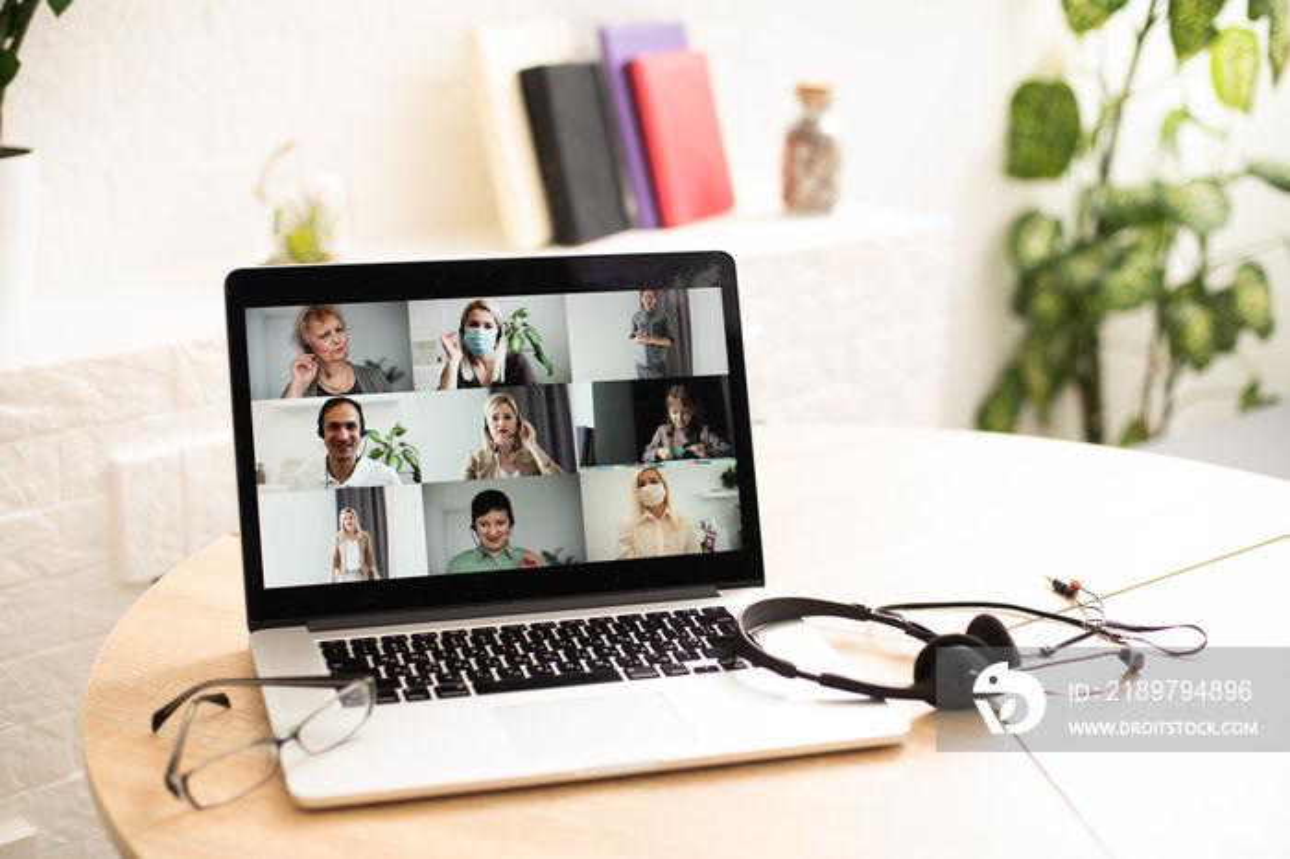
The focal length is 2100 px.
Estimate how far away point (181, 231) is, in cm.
227.5
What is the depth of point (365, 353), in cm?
134.5
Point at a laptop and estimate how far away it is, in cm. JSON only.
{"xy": [513, 524], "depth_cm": 135.5}
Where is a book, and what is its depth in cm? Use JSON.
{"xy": [515, 120], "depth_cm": 237.1}
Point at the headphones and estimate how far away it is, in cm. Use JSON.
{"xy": [949, 651], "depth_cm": 124.6}
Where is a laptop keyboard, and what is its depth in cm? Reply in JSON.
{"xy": [540, 655], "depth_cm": 128.2}
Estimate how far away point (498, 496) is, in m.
1.353
